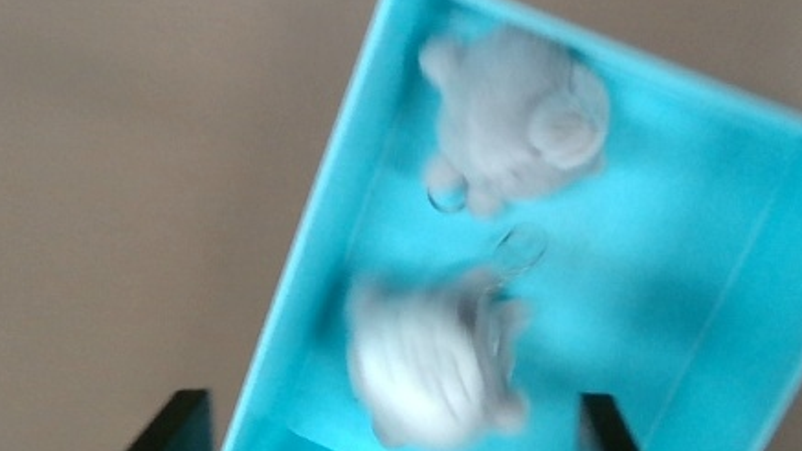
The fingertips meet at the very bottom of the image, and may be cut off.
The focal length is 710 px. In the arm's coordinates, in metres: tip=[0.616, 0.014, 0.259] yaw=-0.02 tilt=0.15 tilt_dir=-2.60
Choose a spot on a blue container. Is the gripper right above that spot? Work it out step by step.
Blue container: at (692, 285)
Going straight down, the gripper lands at: (477, 207)
Offset right in the picture ≈ 0.125 m
Offset up in the picture ≈ -0.051 m
Picture right, in the arm's axes = (cos(yaw), sin(yaw)) = (cos(-0.02), sin(-0.02)) = (1.000, -0.020)
Picture up, in the arm's axes = (-sin(yaw), cos(yaw)) = (0.020, 1.000)
Move = offset right × picture right + offset up × picture up = 0.125 × (1.000, -0.020) + (-0.051) × (0.020, 1.000) = (0.124, -0.053) m
Target = tip + move = (0.616, 0.014) + (0.124, -0.053) = (0.740, -0.039) m
Length of the move = √(0.124² + (-0.053)²) = 0.135 m
Lined up (within 0.02 m)? 0.135 ≥ 0.02, so no
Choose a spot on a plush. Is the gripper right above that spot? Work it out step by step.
Plush: at (525, 109)
Going straight down, the gripper lands at: (477, 207)
Offset right in the picture ≈ 0.029 m
Offset up in the picture ≈ 0.060 m
Picture right, in the arm's axes = (cos(yaw), sin(yaw)) = (cos(-0.02), sin(-0.02)) = (1.000, -0.020)
Picture up, in the arm's axes = (-sin(yaw), cos(yaw)) = (0.020, 1.000)
Move = offset right × picture right + offset up × picture up = 0.029 × (1.000, -0.020) + 0.060 × (0.020, 1.000) = (0.030, 0.059) m
Target = tip + move = (0.616, 0.014) + (0.030, 0.059) = (0.646, 0.073) m
Length of the move = √(0.030² + 0.059²) = 0.066 m
Lined up (within 0.02 m)? 0.066 ≥ 0.02, so no
